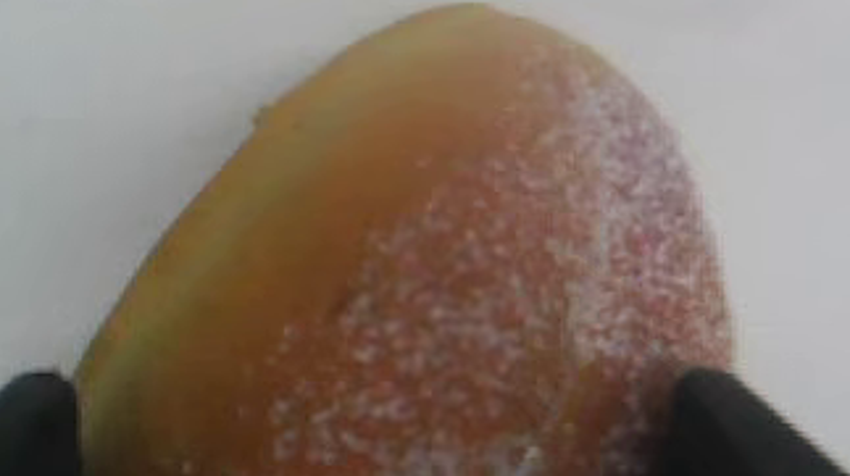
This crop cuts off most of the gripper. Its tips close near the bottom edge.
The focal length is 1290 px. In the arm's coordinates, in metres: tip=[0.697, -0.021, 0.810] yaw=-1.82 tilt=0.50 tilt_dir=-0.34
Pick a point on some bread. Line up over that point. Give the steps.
Bread: at (425, 380)
Where the gripper would land: (374, 469)
Error right in the image ≈ 0.003 m
Error up in the image ≈ 0.009 m
Image right, in the arm's axes = (cos(yaw), sin(yaw)) = (cos(-1.82), sin(-1.82)) = (-0.247, -0.969)
Image up, in the arm's axes = (-sin(yaw), cos(yaw)) = (0.969, -0.247)
Move = error right * image right + error up * image up = 0.003 * (-0.247, -0.969) + 0.009 * (0.969, -0.247) = (0.008, -0.005) m
Target = tip + move = (0.697, -0.021) + (0.008, -0.005) = (0.705, -0.026) m
Length of the move = sqrt(0.008^2 + (-0.005)^2) = 0.009 m
Lined up already (within 0.02 m)? 0.009 < 0.02, so yes
